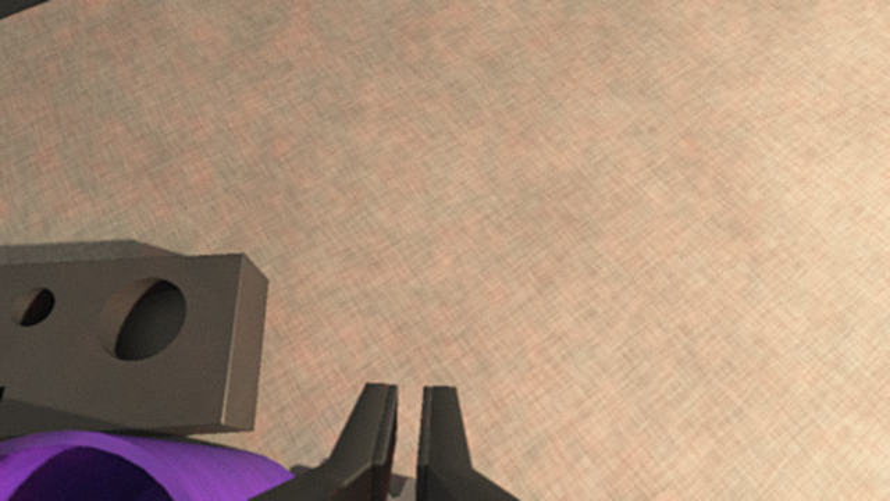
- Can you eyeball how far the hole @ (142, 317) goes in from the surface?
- 1.5 cm.
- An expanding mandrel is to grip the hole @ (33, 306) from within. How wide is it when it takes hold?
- 1.6 cm.
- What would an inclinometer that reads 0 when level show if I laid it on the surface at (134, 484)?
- 90°.
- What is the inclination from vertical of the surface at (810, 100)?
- 90°.
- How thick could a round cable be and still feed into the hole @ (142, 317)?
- 3.4 cm.
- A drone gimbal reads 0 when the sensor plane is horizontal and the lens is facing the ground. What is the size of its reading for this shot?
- 25°.
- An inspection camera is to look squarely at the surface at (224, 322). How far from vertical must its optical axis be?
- 0°.
